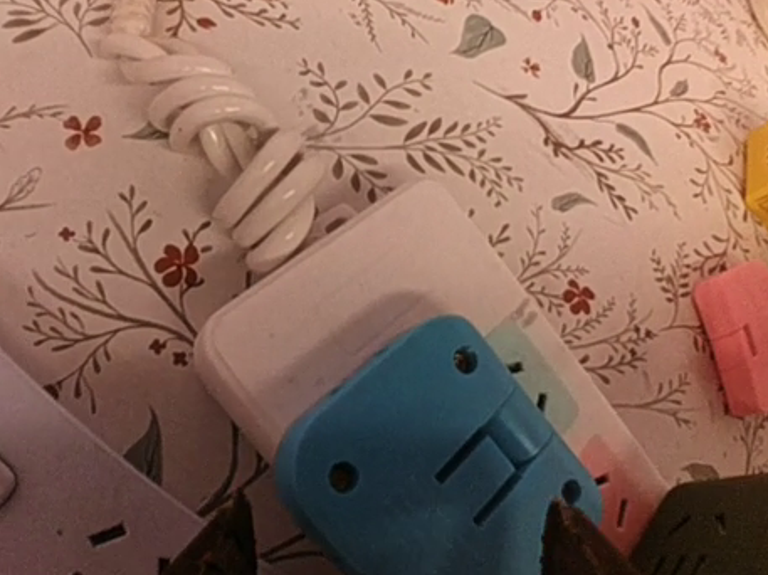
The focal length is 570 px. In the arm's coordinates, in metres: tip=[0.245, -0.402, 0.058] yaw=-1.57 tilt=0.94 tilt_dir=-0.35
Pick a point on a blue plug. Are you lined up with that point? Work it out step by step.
Blue plug: at (424, 471)
Spot straight below the gripper: (391, 532)
Offset right in the picture ≈ 0.007 m
Offset up in the picture ≈ 0.012 m
Picture right, in the arm's axes = (cos(yaw), sin(yaw)) = (cos(-1.57), sin(-1.57)) = (0.001, -1.000)
Picture up, in the arm's axes = (-sin(yaw), cos(yaw)) = (1.000, 0.001)
Move = offset right × picture right + offset up × picture up = 0.007 × (0.001, -1.000) + 0.012 × (1.000, 0.001) = (0.012, -0.007) m
New position = tip + move = (0.245, -0.402) + (0.012, -0.007) = (0.257, -0.409) m
Length of the move = √(0.012² + (-0.007)²) = 0.014 m
Lined up (within 0.02 m)? 0.014 < 0.02, so yes
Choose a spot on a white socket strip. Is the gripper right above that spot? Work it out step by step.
White socket strip: at (9, 488)
Spot straight below the gripper: (391, 532)
Offset right in the picture ≈ -0.072 m
Offset up in the picture ≈ 0.001 m
Picture right, in the arm's axes = (cos(yaw), sin(yaw)) = (cos(-1.57), sin(-1.57)) = (0.001, -1.000)
Picture up, in the arm's axes = (-sin(yaw), cos(yaw)) = (1.000, 0.001)
Move = offset right × picture right + offset up × picture up = -0.072 × (0.001, -1.000) + 0.001 × (1.000, 0.001) = (0.001, 0.072) m
New position = tip + move = (0.245, -0.402) + (0.001, 0.072) = (0.246, -0.330) m
Length of the move = √(0.001² + 0.072²) = 0.072 m
Lined up (within 0.02 m)? 0.072 ≥ 0.02, so no
